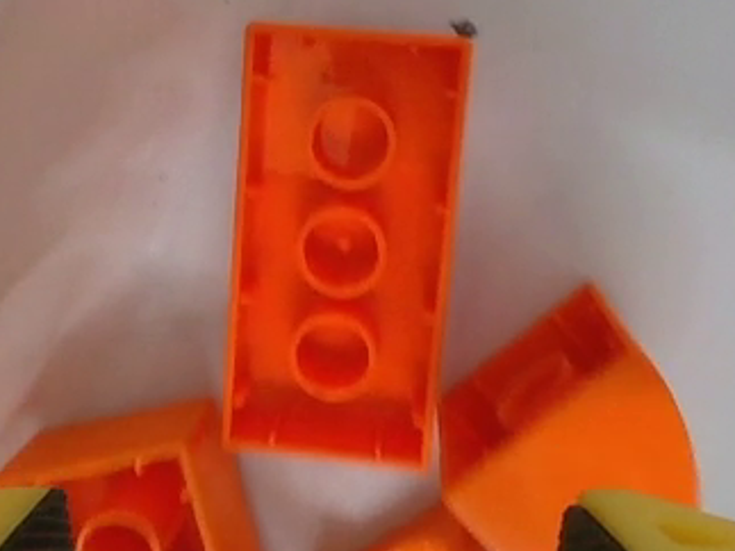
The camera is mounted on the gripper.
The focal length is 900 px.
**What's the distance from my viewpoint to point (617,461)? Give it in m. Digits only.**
0.115

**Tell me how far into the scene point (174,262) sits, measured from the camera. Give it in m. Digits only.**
0.141

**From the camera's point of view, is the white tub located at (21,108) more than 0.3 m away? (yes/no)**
no

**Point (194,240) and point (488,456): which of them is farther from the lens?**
point (194,240)

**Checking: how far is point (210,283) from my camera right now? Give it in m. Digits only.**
0.143

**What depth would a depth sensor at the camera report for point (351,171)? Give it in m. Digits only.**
0.131

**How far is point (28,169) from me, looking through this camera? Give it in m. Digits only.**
0.140

